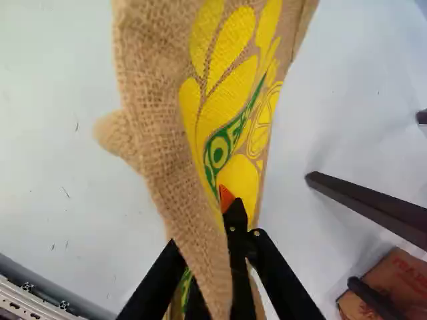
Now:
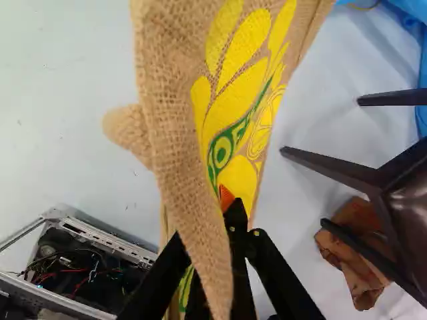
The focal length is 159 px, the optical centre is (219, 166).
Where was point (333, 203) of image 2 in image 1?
[368, 255]
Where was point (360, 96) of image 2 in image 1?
[421, 110]
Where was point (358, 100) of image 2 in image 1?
[417, 115]
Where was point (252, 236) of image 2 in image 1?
on the gripper
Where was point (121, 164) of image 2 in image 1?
[46, 177]
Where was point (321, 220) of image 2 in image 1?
[349, 279]
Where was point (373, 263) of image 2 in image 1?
out of view
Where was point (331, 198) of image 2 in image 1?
[366, 249]
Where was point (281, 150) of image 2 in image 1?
[307, 177]
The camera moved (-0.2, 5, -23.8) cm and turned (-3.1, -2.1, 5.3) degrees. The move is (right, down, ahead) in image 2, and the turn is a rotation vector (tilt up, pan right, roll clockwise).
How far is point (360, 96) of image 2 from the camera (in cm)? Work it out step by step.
In image 1: (421, 110)
Lens distortion: too large to triangulate
Estimated depth ≈ 63.6 cm
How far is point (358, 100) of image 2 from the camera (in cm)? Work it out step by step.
In image 1: (417, 115)
Lens distortion: too large to triangulate
Estimated depth ≈ 63.5 cm
